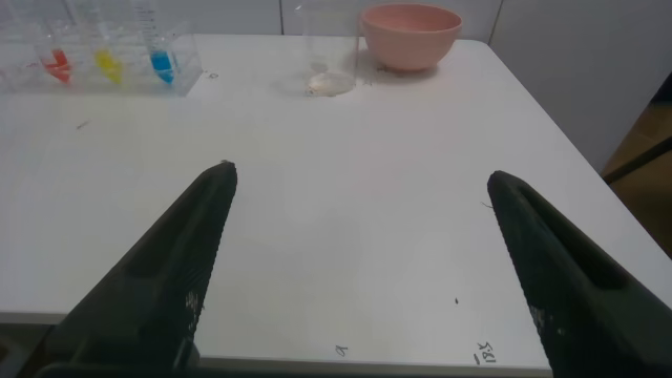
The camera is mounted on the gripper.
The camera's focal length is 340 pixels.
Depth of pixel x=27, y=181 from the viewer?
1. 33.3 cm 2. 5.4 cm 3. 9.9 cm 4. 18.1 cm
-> 1. 33.3 cm
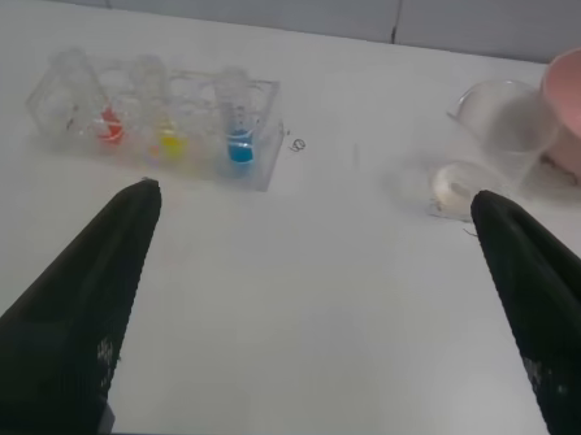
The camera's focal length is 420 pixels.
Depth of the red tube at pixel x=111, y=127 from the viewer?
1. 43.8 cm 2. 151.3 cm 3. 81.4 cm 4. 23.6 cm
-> 1. 43.8 cm
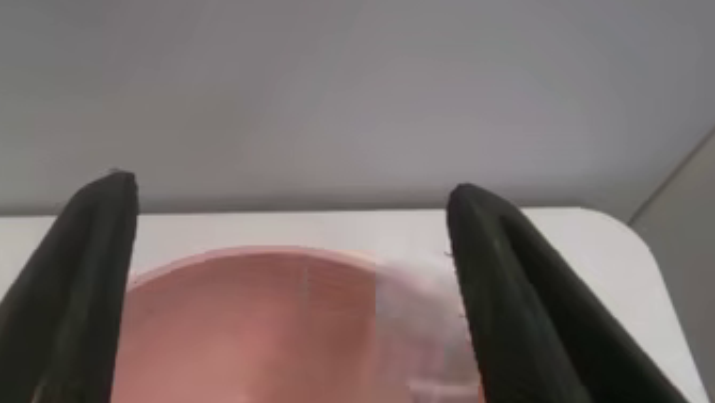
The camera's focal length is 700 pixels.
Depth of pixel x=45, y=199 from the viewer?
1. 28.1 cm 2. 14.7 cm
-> 1. 28.1 cm
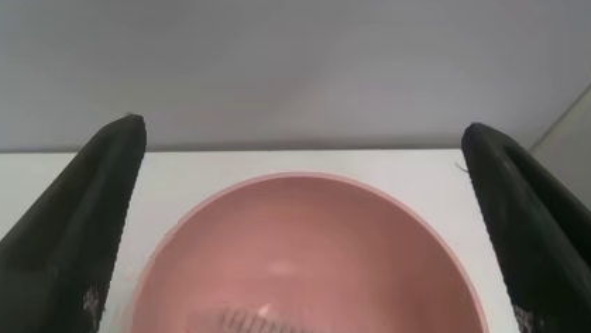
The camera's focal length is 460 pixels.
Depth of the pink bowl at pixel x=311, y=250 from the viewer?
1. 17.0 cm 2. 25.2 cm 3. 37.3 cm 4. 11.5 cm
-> 2. 25.2 cm
